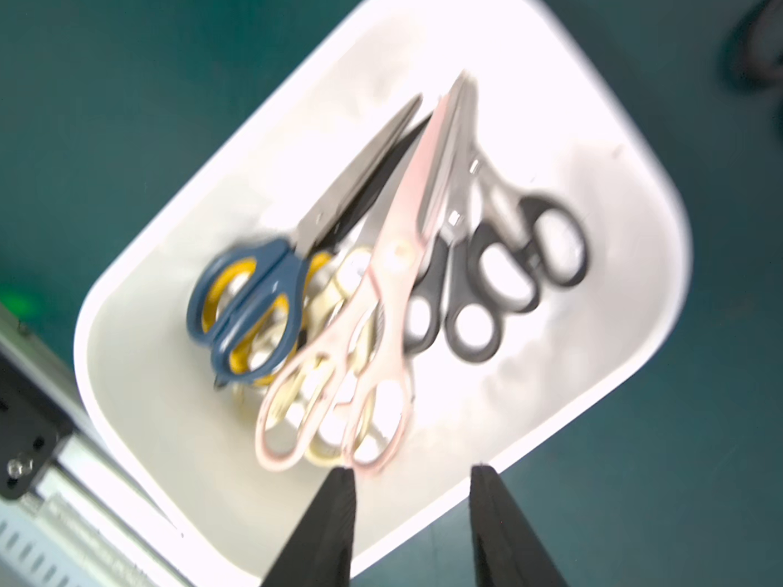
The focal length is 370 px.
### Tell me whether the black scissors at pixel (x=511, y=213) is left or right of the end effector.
Easy: right.

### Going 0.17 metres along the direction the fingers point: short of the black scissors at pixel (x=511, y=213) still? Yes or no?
no

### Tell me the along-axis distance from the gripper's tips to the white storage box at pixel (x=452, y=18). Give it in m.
Looks like 0.136 metres.

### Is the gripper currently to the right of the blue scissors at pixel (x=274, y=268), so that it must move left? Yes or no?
yes

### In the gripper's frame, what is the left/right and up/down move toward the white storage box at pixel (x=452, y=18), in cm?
Shift 2.1 centimetres right and 11.2 centimetres up.

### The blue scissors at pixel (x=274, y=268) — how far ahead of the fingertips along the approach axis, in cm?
Roughly 11.7 centimetres ahead of the tips.

